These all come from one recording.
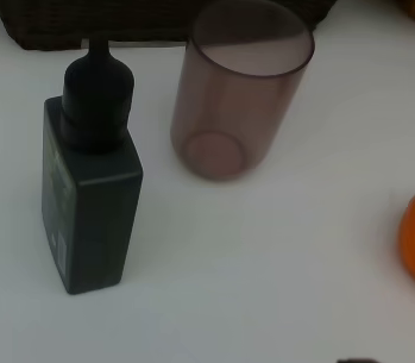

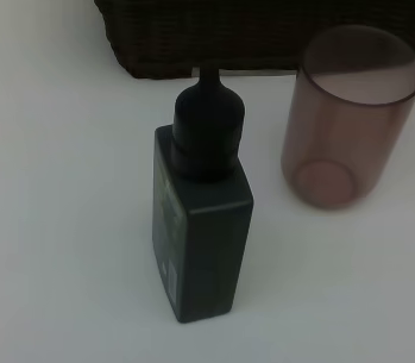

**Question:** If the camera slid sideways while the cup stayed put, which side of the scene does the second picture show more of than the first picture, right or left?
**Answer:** Left

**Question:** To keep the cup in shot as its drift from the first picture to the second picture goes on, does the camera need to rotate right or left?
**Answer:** Right

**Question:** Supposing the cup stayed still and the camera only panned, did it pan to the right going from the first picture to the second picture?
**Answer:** No

